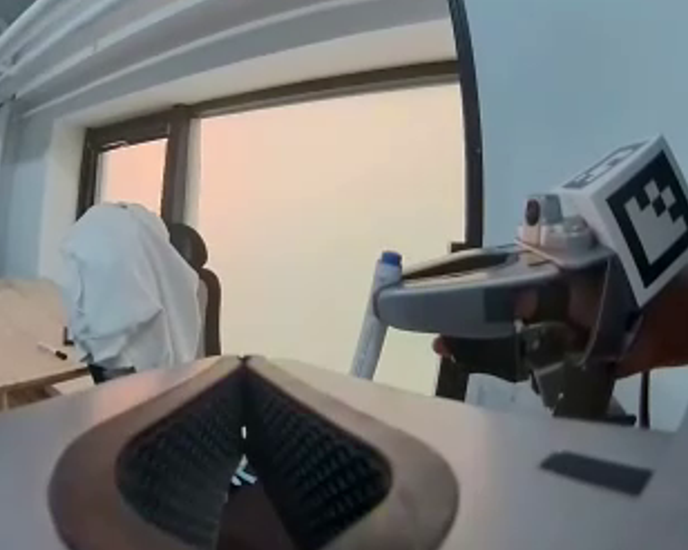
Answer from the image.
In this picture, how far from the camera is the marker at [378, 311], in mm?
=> In this image, the depth of the marker at [378, 311] is roughly 210 millimeters.
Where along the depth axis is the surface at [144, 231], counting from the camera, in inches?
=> Measured from the camera, the surface at [144, 231] is 29.4 inches away.
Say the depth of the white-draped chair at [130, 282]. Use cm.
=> The depth of the white-draped chair at [130, 282] is 65.6 centimeters.
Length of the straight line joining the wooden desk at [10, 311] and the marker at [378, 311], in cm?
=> The actual distance between the wooden desk at [10, 311] and the marker at [378, 311] is close to 147.8 centimeters.
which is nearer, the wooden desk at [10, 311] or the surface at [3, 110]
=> Looking at the wooden desk at [10, 311] and the surface at [3, 110], the camera sits closer to the wooden desk at [10, 311].
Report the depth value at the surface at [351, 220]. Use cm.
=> Seen from the camera, the surface at [351, 220] lies at a depth of 131.6 centimeters.
